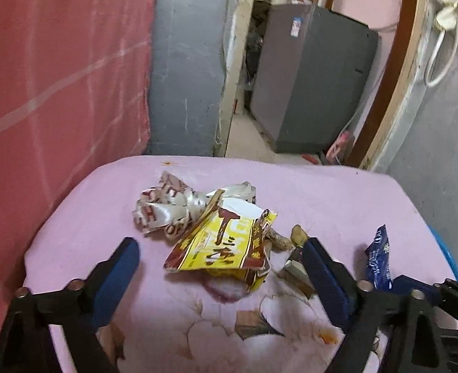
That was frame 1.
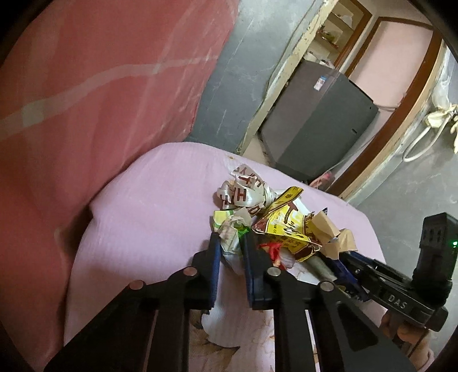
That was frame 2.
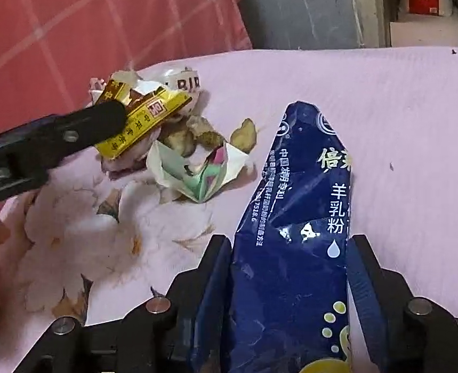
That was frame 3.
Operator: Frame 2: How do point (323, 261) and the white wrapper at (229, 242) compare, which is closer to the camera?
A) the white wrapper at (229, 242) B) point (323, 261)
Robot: A) the white wrapper at (229, 242)
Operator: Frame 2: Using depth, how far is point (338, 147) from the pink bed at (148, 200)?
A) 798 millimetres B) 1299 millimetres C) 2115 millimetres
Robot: B) 1299 millimetres
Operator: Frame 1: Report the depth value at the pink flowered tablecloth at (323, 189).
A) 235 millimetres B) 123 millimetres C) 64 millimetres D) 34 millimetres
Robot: A) 235 millimetres
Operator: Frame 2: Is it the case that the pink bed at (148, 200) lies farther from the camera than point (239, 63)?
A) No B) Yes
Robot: A) No
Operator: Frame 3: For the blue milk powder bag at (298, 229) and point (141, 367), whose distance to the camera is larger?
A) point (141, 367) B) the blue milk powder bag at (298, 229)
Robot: B) the blue milk powder bag at (298, 229)
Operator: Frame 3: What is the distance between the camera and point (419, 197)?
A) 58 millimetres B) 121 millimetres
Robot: B) 121 millimetres
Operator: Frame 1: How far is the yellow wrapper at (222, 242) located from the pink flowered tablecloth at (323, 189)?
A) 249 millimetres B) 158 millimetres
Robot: B) 158 millimetres
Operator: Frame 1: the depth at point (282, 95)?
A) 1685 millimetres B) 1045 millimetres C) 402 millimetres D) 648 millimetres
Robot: B) 1045 millimetres
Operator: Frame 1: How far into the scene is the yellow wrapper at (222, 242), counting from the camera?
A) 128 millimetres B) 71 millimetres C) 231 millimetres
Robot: A) 128 millimetres
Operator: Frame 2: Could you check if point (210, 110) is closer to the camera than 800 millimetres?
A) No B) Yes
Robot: B) Yes
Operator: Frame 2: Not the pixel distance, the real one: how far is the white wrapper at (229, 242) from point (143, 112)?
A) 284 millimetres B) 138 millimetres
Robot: B) 138 millimetres
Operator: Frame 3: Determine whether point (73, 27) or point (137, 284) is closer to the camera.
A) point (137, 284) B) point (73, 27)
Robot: A) point (137, 284)
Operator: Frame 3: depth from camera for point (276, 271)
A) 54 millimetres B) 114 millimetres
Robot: B) 114 millimetres
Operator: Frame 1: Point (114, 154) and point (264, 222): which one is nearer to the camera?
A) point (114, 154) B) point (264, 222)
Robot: B) point (264, 222)
